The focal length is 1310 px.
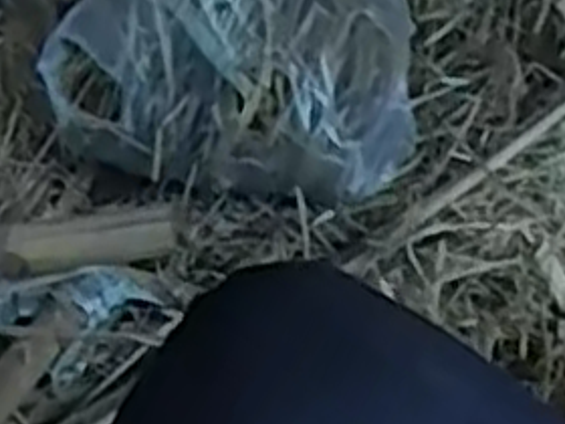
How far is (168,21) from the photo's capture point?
1.037 metres

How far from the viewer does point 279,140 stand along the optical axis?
1047mm

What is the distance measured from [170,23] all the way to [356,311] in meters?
0.659

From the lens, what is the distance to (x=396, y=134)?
108.4cm

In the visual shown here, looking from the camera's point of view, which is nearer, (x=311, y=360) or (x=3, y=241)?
(x=311, y=360)

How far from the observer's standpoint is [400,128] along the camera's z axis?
108.1 cm

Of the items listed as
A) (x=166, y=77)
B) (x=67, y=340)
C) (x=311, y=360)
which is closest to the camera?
(x=311, y=360)

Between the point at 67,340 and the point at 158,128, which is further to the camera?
the point at 158,128

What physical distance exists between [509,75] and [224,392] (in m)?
0.827

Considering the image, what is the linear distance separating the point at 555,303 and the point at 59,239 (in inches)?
15.44

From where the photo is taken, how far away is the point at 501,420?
18.51 inches

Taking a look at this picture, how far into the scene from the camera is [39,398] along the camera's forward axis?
0.926 m

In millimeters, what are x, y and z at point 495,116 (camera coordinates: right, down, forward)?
(184, -83, 1145)

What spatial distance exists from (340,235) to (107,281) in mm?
185

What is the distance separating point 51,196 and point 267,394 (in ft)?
2.498

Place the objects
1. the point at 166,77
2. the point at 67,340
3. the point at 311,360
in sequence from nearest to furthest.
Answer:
the point at 311,360, the point at 67,340, the point at 166,77

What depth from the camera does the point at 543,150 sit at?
3.614 ft

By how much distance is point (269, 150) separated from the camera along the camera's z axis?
105.8cm

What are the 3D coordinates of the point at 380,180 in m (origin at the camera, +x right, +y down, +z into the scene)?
(0.081, -0.026, 1.087)

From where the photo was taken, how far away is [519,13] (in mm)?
1231

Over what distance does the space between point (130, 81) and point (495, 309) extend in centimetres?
34.2

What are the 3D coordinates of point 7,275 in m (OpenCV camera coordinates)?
(-0.220, 0.051, 1.041)
